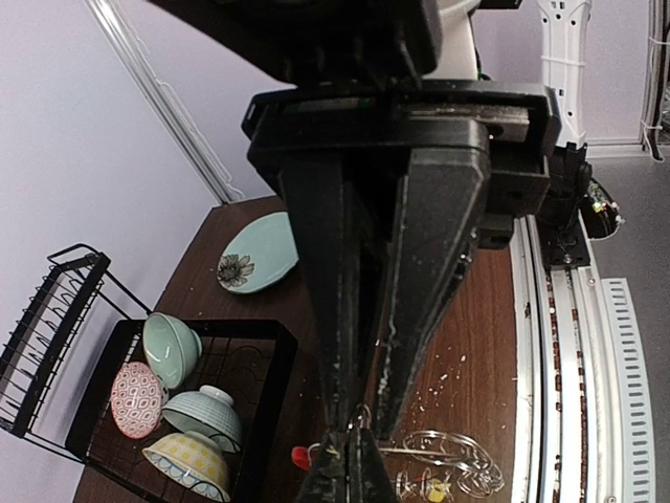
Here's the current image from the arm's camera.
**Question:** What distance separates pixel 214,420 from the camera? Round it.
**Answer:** 35 cm

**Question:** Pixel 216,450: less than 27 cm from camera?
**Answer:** No

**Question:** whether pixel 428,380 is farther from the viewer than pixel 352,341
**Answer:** Yes

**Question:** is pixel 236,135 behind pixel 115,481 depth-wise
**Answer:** Yes

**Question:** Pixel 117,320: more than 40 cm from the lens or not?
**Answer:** Yes

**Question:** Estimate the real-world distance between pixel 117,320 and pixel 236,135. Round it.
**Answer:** 49 cm

